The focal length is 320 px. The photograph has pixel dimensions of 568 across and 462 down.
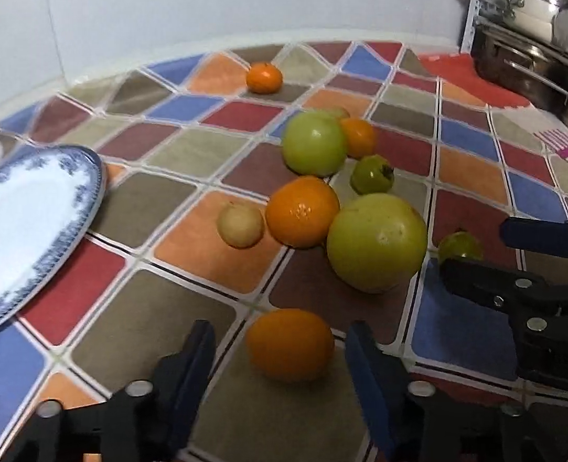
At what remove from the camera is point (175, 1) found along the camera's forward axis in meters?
0.318

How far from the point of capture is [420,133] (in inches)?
11.72

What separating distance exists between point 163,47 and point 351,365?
0.426 metres

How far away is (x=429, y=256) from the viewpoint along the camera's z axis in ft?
0.599

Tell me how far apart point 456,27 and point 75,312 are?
0.766m

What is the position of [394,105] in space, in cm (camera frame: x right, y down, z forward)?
(13.1, -14.9, 34.6)

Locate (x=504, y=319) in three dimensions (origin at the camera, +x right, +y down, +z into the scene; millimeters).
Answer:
(128, 49, 149)

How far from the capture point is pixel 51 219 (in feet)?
0.642

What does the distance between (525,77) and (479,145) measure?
0.329 meters

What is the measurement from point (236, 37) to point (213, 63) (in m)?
0.062

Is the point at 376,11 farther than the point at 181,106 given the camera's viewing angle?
Yes

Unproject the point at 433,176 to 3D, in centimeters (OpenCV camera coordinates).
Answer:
(12.4, -4.6, 24.4)

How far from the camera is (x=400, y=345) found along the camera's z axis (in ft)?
0.467

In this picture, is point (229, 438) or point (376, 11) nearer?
point (229, 438)

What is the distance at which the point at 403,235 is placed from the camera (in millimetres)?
135

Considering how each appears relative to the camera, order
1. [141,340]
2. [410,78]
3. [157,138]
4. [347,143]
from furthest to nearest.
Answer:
[410,78], [157,138], [347,143], [141,340]

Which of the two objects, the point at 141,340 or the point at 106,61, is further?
the point at 106,61

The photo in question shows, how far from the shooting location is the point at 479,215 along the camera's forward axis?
8.36 inches

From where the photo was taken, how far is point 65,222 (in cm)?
18.8

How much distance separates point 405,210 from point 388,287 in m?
0.037

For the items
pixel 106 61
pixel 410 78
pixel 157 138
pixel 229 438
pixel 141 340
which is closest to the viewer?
pixel 229 438

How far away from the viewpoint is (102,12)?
28.3 cm

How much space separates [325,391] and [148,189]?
0.185 meters
